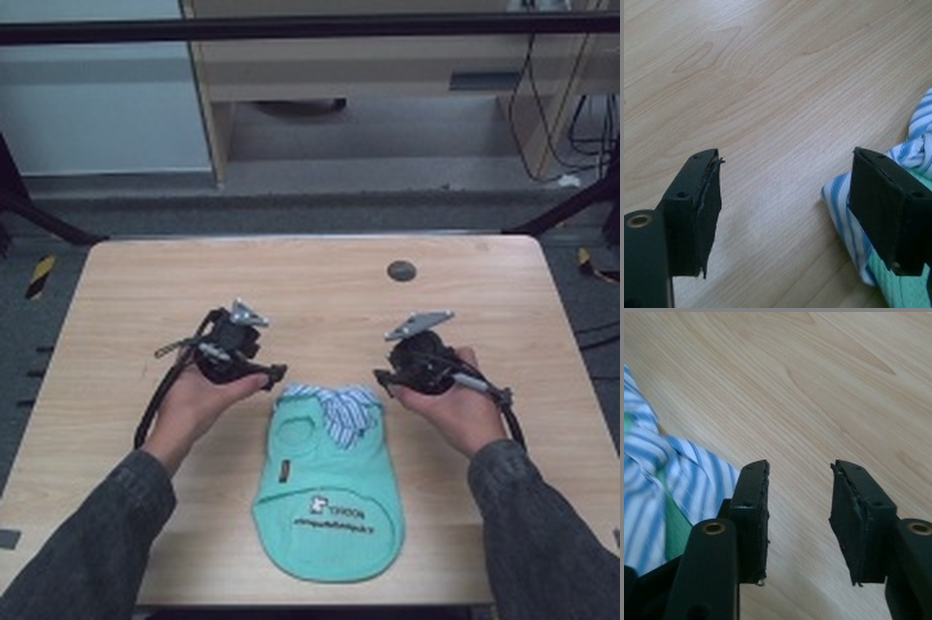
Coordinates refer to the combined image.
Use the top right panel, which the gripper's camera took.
Range to the spot at pixel (862, 248)?
0.120 m
Is the spot at pixel (756, 58) nearer than 0.1 m to the camera or not?
no
Quick check: how far is the spot at pixel (862, 248) from the spot at pixel (773, 74)?
0.124 m
How far away does the spot at pixel (773, 74) sit from the point where this was shot?
0.191 m
